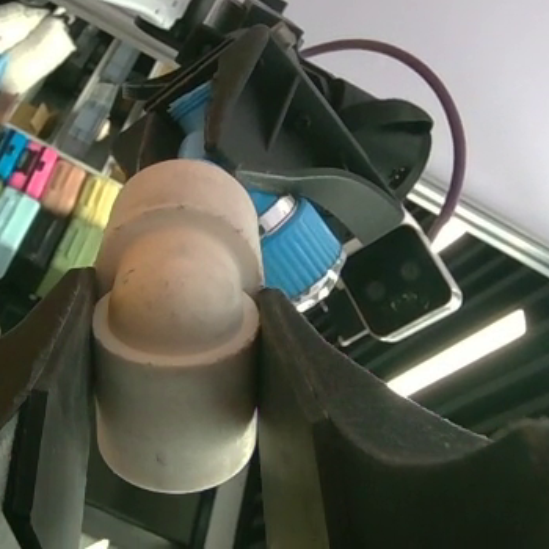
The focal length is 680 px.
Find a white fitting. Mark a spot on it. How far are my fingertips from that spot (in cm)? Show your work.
Where the fingertips would meet: at (175, 264), depth ≈ 14.9 cm
White fitting: at (178, 258), depth ≈ 12.4 cm
Forward = object depth − fingertip depth = 12.4 − 14.9 = -2.5 cm
Right of the fingertips ≈ 0.1 cm
Down from the fingertips ≈ -0.4 cm
Total distance = √(forward² + right² + down²) = √((-2.5)² + 0.1² + (-0.4)²) = 2.5 cm
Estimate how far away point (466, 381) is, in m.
2.781
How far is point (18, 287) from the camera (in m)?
4.261
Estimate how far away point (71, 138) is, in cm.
454.5
